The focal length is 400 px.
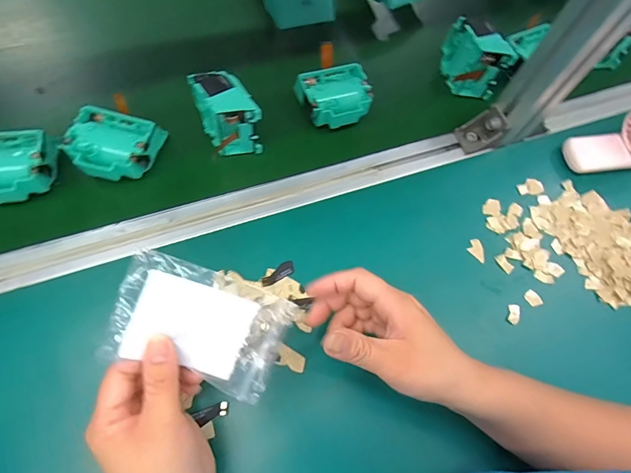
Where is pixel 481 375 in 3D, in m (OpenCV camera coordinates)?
(0.124, 0.105, 0.298)

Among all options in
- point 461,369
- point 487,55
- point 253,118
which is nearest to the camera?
point 461,369

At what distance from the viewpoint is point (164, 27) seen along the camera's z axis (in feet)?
1.85

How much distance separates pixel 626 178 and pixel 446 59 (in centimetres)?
25.9

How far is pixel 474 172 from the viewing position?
1.522 ft

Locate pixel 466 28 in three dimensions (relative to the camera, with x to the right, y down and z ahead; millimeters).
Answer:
(175, -241, 461)

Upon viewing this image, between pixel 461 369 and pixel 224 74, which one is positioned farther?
pixel 224 74

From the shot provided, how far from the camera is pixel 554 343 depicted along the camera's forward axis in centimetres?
39.3

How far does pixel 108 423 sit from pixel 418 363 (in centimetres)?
20.8

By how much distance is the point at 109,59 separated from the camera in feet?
1.77

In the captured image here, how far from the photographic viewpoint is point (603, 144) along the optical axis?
471 millimetres

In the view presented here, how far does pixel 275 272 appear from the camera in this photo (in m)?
0.39

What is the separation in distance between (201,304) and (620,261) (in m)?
0.43

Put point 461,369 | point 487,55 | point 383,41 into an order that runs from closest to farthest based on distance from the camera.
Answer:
point 461,369 → point 487,55 → point 383,41

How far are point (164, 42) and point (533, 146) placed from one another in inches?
20.20

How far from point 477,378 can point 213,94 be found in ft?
1.12

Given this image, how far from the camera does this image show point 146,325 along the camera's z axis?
10.52 inches

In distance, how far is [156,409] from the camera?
0.25 meters

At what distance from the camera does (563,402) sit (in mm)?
300

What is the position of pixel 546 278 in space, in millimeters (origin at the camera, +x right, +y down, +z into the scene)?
(242, 44, 415)

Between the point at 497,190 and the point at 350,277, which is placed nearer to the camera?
the point at 350,277

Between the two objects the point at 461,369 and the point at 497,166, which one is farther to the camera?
the point at 497,166

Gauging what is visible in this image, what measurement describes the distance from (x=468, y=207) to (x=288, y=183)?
0.662 feet
